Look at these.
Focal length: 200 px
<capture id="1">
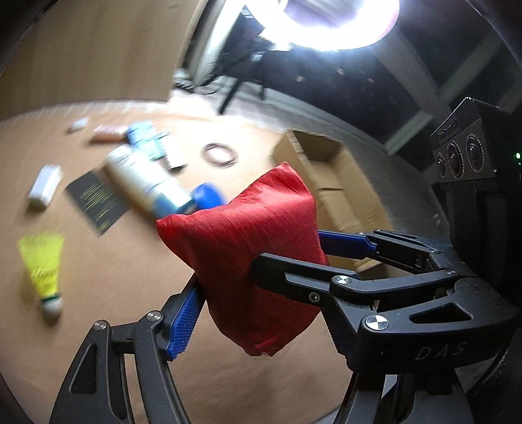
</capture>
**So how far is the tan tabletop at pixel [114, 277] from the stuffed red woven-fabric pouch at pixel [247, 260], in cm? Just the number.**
16.4

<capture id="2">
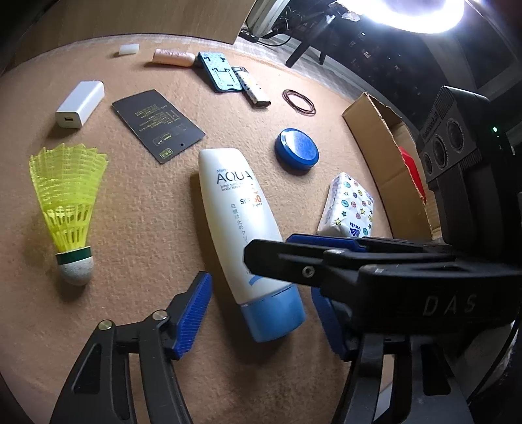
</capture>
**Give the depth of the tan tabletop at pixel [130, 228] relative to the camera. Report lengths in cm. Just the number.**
11.6

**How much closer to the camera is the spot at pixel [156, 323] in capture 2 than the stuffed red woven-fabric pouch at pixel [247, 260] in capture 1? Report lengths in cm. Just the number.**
3.3

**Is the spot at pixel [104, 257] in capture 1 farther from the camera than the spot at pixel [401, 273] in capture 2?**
yes

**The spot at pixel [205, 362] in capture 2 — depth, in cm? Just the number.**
10.9

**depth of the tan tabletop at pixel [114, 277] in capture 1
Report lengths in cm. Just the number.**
16.3

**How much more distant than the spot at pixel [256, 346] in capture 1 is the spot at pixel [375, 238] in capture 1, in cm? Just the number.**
2.2

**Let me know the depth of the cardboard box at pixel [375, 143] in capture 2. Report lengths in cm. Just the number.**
25.5

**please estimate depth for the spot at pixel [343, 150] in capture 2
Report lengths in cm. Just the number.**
25.7

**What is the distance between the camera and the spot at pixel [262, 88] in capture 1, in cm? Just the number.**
43.9

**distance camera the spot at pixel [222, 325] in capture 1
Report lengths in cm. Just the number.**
11.3

